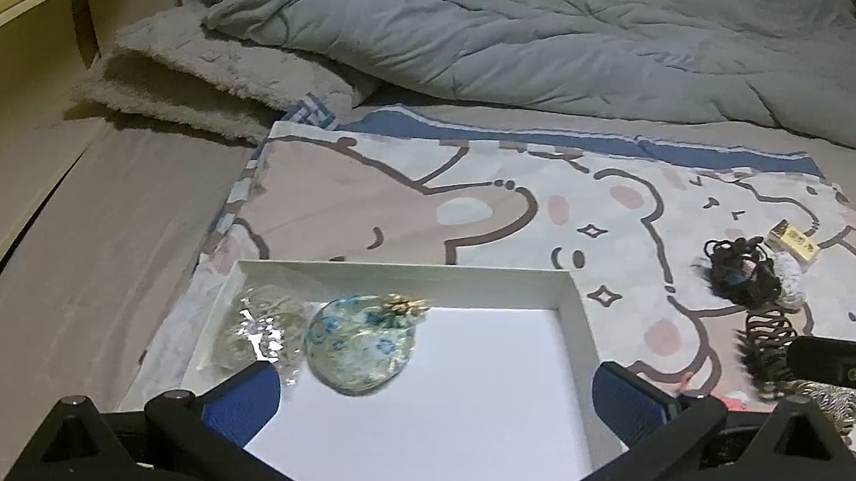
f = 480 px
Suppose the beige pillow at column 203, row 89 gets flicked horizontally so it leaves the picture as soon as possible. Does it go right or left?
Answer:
Left.
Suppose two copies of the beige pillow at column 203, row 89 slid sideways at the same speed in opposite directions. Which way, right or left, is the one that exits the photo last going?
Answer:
Right.
